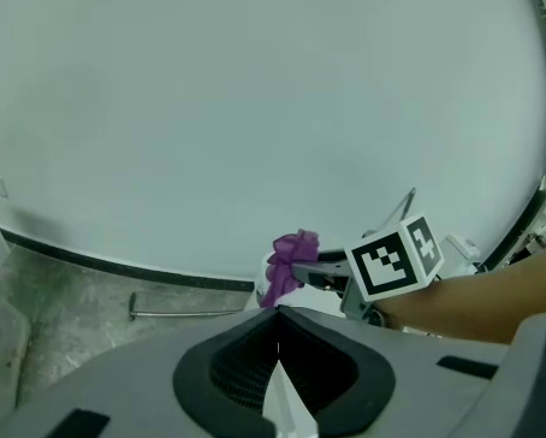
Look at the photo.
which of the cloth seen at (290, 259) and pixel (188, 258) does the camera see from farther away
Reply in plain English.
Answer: Farther: pixel (188, 258)
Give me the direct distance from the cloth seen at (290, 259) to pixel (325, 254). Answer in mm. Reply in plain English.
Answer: 62 millimeters or so.
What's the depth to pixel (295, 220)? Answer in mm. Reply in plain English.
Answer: Estimated at 702 millimeters.
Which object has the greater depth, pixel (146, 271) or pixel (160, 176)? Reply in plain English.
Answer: Pixel (146, 271) is further.
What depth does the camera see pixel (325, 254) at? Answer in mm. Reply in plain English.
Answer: Its depth is about 303 millimeters.
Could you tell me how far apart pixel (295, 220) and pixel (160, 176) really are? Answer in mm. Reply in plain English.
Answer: ~497 millimeters
